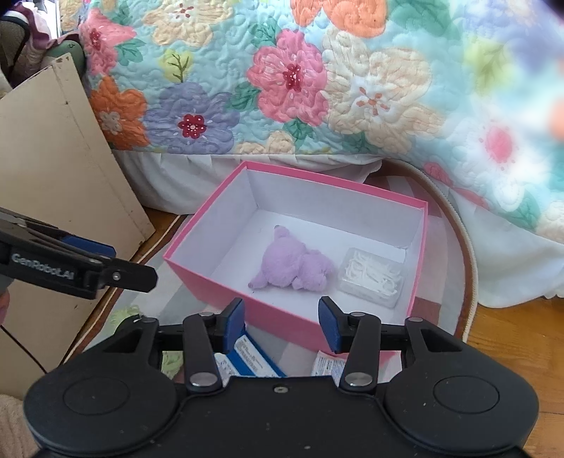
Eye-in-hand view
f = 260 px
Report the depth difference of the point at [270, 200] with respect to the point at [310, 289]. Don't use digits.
Ten centimetres
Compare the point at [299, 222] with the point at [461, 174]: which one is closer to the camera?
The point at [461, 174]
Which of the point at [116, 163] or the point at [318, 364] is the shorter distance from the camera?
The point at [318, 364]
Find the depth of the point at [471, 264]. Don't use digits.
Twenty-nine centimetres
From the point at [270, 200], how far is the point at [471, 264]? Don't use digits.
Thirty-four centimetres
